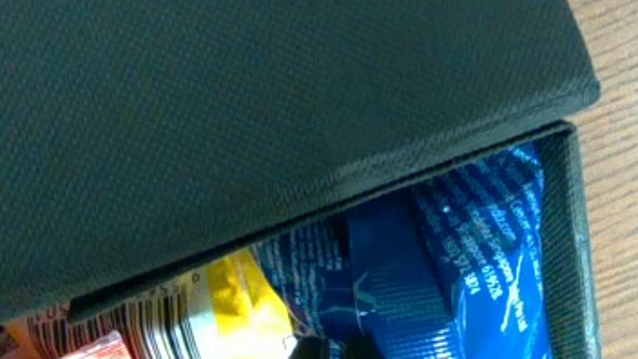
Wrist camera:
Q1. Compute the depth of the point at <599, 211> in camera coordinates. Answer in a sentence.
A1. From where the picture was taken, the point at <599, 211> is about 19.5 cm away.

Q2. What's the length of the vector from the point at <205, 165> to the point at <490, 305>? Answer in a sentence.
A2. The straight-line distance between the point at <205, 165> and the point at <490, 305> is 4.9 cm.

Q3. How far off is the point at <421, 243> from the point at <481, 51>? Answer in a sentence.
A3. A straight line from the point at <481, 51> to the point at <421, 243> would be 3.2 cm long.

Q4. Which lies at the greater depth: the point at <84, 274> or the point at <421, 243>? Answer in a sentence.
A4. Between the point at <84, 274> and the point at <421, 243>, the greater distance from the camera belongs to the point at <421, 243>.

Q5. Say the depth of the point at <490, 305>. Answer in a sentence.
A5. The depth of the point at <490, 305> is 9.2 cm.

